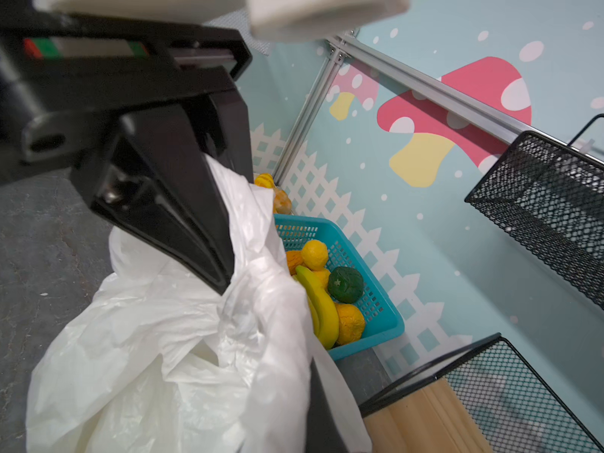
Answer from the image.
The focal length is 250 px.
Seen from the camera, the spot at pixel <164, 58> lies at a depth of 8.2 centimeters.
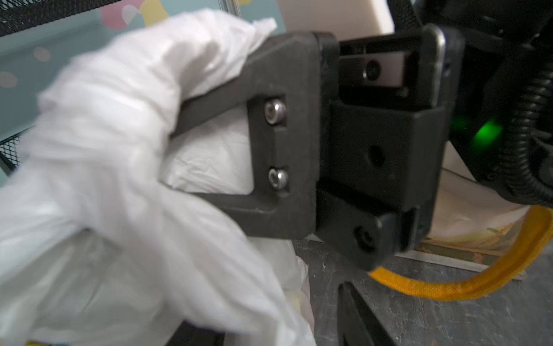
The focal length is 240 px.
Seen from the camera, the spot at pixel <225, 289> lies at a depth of 6.8 centimeters.
